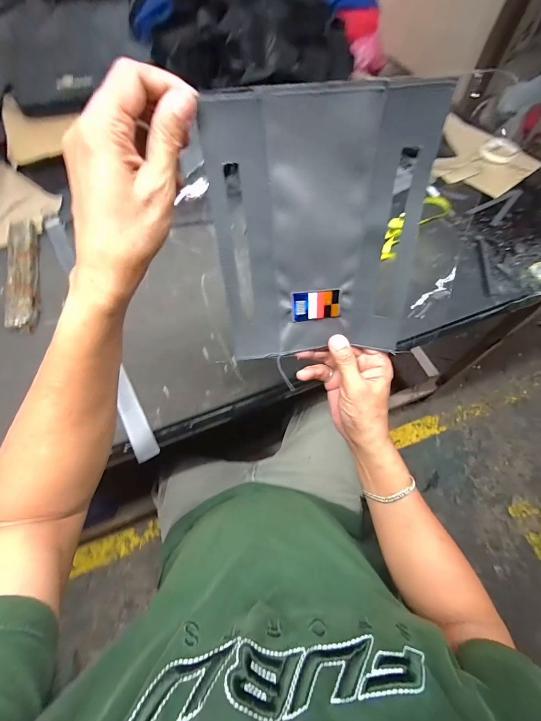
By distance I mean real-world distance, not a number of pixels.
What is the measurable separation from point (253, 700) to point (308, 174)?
14.12 inches

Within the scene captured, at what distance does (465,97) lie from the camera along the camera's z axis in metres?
1.658

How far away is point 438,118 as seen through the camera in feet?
0.689

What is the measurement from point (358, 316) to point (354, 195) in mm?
115

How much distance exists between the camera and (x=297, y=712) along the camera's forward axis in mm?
186

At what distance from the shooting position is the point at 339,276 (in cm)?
28.9

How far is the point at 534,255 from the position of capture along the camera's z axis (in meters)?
0.618

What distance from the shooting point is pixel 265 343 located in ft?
1.066

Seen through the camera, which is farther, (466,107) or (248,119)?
(466,107)

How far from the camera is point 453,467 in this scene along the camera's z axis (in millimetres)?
1248

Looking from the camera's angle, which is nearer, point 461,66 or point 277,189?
point 277,189

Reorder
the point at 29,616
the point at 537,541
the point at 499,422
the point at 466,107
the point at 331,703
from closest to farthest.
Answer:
the point at 331,703, the point at 29,616, the point at 537,541, the point at 499,422, the point at 466,107

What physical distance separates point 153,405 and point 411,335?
436 millimetres

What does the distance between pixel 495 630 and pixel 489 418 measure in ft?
4.156

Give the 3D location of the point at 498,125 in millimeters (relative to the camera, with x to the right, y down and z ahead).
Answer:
(1195, -1230, 1591)

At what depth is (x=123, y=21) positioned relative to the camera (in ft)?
3.790

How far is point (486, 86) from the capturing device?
1640mm

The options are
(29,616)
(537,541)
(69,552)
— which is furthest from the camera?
(537,541)

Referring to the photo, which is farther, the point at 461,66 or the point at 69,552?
the point at 461,66

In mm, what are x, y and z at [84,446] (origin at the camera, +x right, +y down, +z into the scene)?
(-166, 77, 271)

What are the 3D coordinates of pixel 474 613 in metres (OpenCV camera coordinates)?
(0.214, 0.265, 0.318)

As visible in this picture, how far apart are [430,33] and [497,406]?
2.041 m

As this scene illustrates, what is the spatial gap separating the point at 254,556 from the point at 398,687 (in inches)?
6.18
